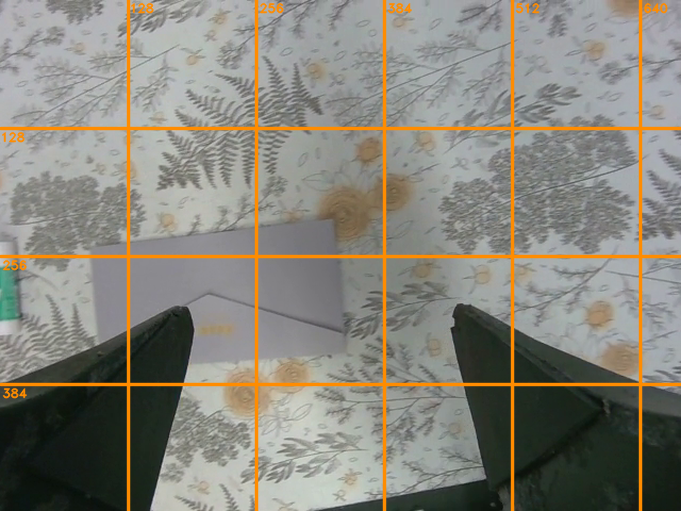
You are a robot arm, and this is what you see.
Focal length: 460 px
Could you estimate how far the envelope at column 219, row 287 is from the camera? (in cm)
38.7 centimetres
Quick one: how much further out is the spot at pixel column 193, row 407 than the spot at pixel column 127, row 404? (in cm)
29.0 centimetres
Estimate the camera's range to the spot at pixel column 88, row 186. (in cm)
40.0 centimetres
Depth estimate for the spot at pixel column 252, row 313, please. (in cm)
38.4 centimetres
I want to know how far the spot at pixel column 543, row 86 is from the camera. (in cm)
36.7 centimetres
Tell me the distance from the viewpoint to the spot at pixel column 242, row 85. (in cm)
38.8 centimetres
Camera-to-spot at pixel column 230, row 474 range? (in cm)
38.7 centimetres
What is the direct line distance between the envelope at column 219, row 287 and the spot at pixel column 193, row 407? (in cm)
10.6 centimetres
